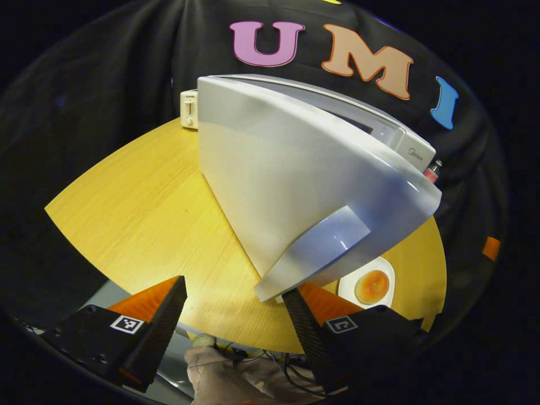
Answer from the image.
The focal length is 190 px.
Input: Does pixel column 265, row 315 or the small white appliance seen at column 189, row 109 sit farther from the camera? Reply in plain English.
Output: The small white appliance seen at column 189, row 109, I'd say.
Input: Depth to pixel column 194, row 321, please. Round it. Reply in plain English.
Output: I'd estimate 7 in.
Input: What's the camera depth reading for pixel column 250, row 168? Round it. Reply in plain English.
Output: Its depth is about 7 in.
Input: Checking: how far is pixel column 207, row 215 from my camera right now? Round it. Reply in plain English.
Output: 13 in.
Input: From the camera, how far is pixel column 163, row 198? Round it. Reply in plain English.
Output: I'd estimate 13 in.
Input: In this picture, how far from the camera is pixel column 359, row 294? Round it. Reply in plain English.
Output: Maybe 10 in.
